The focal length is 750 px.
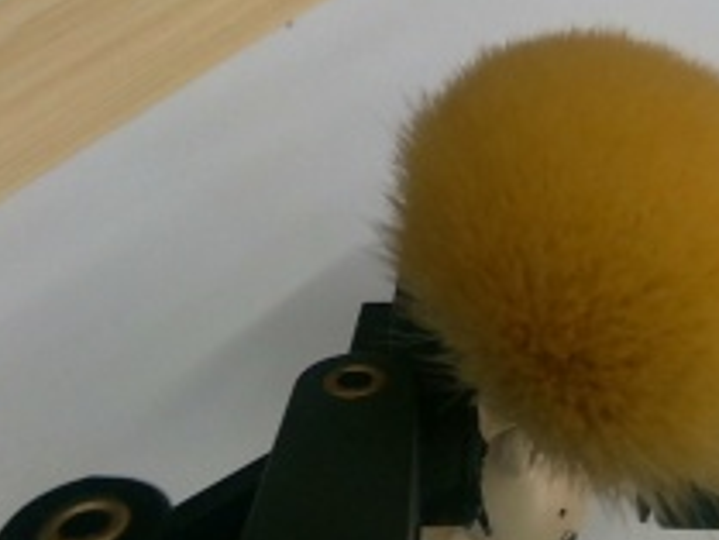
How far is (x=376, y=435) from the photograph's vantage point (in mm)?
73

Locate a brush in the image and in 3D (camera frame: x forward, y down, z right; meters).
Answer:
[624,256], at (0.059, -0.001, 0.022)

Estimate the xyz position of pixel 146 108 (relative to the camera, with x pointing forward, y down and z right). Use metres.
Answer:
(0.312, -0.065, -0.084)

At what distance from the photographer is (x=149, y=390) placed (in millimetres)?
256

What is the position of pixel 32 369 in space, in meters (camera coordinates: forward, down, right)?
(0.260, 0.031, -0.103)

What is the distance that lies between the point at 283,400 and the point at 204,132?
0.10m

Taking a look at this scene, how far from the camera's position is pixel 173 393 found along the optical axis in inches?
10.07

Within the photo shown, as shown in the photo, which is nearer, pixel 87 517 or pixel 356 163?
pixel 87 517

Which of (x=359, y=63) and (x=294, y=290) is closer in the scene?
(x=294, y=290)

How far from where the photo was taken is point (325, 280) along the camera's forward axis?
0.870 feet

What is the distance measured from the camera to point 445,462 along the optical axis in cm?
8.2

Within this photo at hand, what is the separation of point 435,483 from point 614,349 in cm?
3.0

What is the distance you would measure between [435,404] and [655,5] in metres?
0.28

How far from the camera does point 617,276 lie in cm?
5.9

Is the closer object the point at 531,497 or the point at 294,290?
the point at 531,497

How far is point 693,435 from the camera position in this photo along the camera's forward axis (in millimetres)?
57

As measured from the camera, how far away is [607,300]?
0.195 feet

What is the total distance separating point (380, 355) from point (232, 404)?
17.5 centimetres
